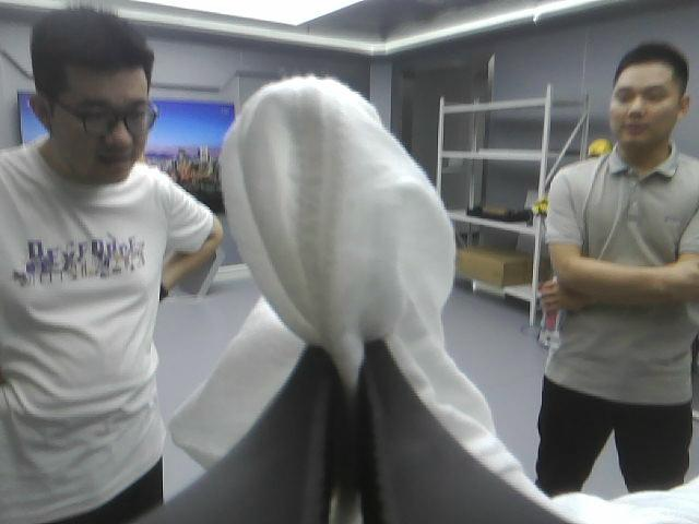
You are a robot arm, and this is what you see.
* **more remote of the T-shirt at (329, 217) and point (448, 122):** point (448, 122)
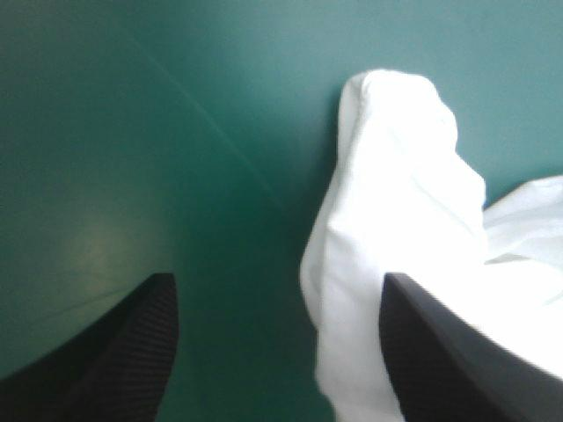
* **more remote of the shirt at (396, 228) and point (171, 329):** the shirt at (396, 228)
